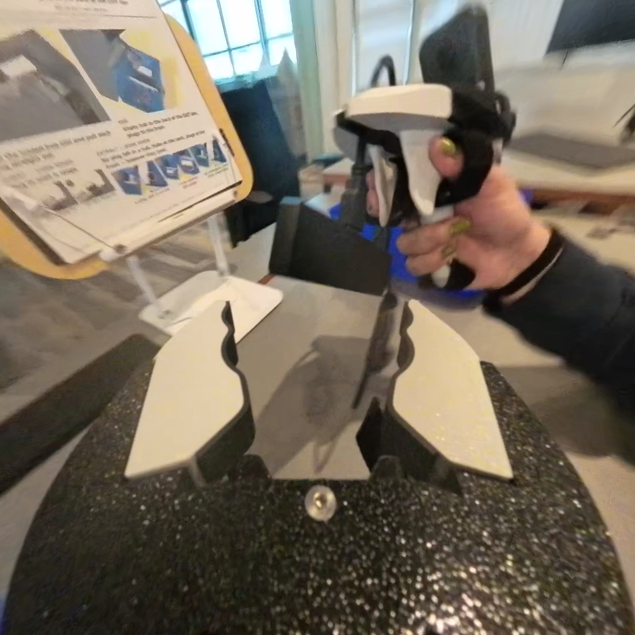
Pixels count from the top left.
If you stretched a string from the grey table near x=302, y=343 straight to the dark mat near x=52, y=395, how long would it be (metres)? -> Approximately 0.350 m
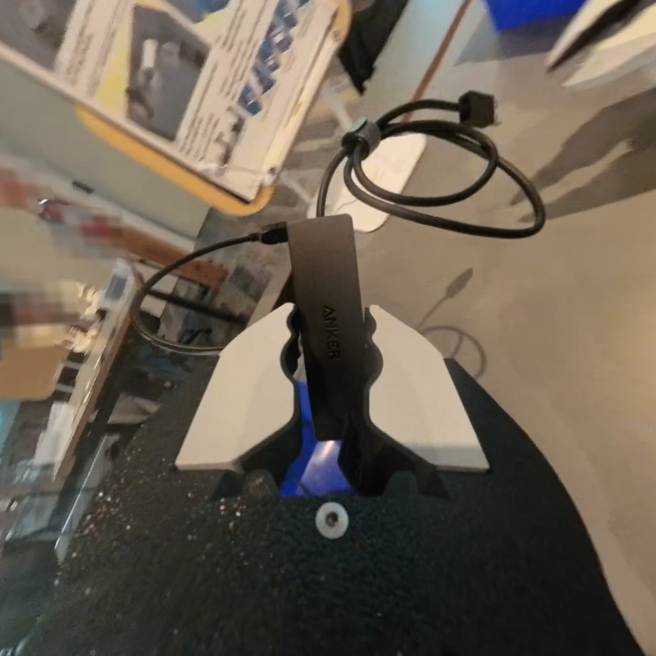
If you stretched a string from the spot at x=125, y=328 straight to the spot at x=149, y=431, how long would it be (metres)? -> Approximately 1.713 m
